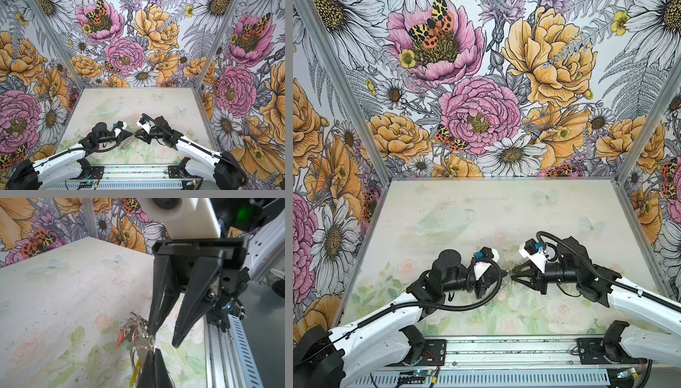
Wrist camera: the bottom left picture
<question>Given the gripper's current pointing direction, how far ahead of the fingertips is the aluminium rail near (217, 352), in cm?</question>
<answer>13.6 cm</answer>
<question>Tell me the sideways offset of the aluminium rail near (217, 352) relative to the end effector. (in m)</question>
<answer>0.173 m right</answer>
